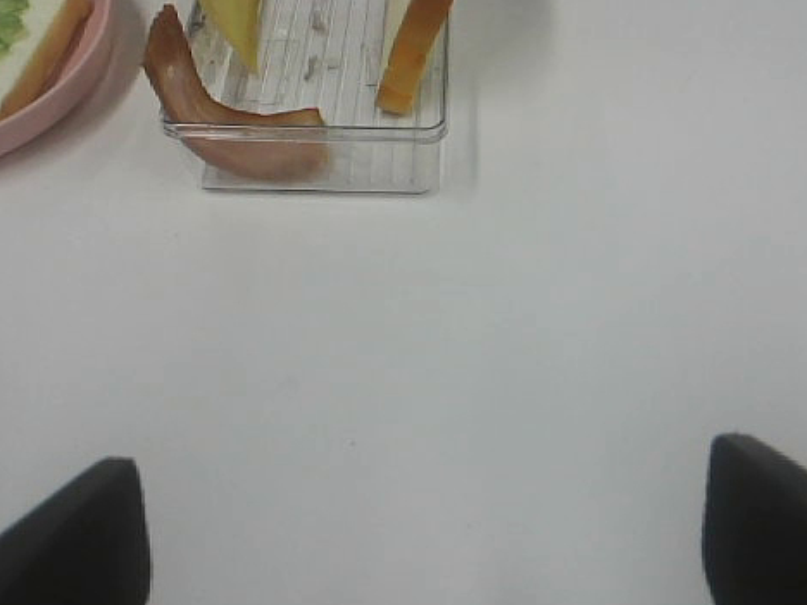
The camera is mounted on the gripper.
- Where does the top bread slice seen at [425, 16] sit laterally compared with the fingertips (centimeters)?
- 1.3 centimeters to the right.
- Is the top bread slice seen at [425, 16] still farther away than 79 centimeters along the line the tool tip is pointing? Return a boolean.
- False
